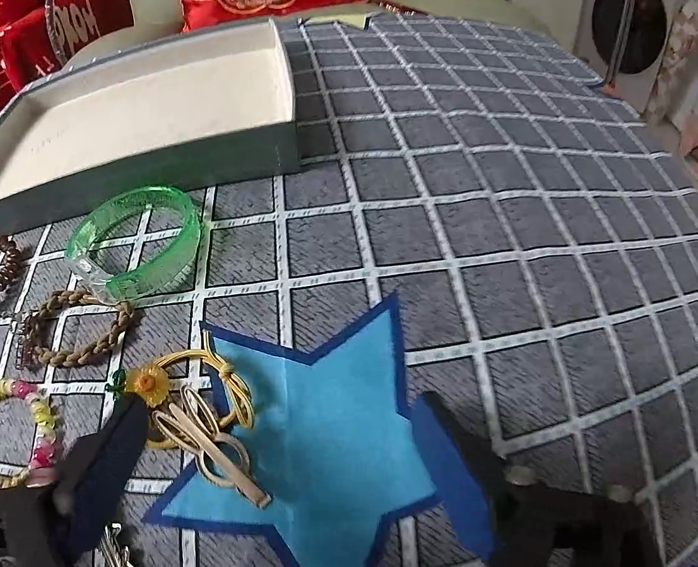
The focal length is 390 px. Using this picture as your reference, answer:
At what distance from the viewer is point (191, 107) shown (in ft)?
0.853

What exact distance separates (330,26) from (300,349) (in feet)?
1.254

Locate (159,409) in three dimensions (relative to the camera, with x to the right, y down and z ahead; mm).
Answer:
(-73, 50, 134)

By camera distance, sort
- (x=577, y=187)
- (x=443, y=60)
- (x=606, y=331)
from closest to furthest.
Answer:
(x=606, y=331), (x=577, y=187), (x=443, y=60)

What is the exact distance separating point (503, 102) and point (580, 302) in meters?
0.184

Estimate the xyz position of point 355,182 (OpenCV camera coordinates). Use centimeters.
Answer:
(0.5, -5.6, 21.0)

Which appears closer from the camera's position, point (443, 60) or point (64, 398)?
point (64, 398)

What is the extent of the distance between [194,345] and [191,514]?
2.81 inches

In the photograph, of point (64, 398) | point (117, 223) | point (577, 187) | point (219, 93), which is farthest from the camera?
point (219, 93)

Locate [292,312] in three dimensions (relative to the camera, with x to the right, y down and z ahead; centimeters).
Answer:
(-2.4, 1.2, 16.4)

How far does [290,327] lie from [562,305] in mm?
129

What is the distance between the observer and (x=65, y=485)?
53 mm

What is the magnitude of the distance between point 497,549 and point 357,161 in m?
0.204

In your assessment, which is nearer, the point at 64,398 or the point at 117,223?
the point at 64,398

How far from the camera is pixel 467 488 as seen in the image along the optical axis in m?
0.074

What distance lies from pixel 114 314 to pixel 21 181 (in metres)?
0.188

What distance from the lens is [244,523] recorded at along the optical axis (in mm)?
115

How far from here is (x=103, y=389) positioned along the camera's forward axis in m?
0.139

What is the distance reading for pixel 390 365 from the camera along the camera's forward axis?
151 mm

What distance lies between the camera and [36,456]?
0.112 metres

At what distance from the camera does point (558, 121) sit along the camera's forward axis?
0.863ft

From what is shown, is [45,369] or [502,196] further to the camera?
[502,196]

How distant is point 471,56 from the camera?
32.6 centimetres
